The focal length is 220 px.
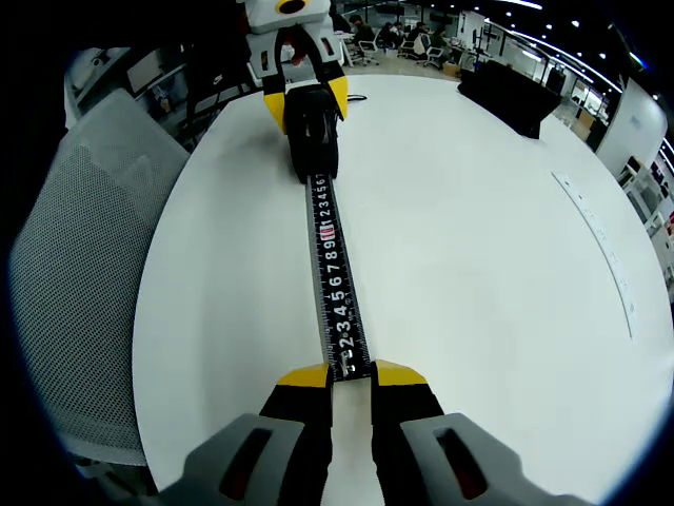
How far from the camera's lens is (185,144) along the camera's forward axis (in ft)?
3.250

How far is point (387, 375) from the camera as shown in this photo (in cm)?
8.8

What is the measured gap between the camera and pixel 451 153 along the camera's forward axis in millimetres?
230

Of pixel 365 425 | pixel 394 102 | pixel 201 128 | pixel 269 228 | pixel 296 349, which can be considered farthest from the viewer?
pixel 201 128

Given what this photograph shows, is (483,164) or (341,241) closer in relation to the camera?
(341,241)

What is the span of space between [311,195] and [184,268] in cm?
13.7

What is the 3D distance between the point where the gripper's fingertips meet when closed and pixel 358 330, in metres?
0.020

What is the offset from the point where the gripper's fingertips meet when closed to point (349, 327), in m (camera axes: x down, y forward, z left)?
(-0.021, 0.003, 0.002)

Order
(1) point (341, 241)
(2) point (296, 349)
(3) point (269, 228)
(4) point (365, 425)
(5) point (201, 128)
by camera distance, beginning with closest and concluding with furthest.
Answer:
(4) point (365, 425) < (2) point (296, 349) < (1) point (341, 241) < (3) point (269, 228) < (5) point (201, 128)

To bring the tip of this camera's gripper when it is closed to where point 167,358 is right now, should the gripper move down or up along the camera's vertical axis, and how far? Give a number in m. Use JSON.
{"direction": "down", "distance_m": 0.022}

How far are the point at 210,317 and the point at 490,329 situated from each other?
8.21 inches

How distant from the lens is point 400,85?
1.226 feet

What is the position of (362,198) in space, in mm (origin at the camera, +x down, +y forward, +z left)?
(-53, 194, -16)

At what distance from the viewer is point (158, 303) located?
0.152 meters

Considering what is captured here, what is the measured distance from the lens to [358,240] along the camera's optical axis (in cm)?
17.2

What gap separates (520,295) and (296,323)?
17.6 centimetres

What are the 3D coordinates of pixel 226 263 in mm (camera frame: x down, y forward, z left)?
(4, 169, 99)

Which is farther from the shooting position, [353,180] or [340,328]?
[353,180]

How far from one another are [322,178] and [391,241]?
8.7 centimetres

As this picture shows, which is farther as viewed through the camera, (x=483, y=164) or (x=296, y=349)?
(x=483, y=164)

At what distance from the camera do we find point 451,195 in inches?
7.60

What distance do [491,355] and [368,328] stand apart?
9.2 cm

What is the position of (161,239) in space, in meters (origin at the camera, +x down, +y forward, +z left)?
(-0.021, 0.190, 0.208)

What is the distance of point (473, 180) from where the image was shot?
205mm

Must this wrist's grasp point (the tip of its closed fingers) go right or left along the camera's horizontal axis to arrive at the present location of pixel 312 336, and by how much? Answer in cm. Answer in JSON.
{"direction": "left", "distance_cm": 2.5}

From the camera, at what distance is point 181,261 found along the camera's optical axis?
0.568 feet

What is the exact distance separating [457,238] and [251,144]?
11.12 inches
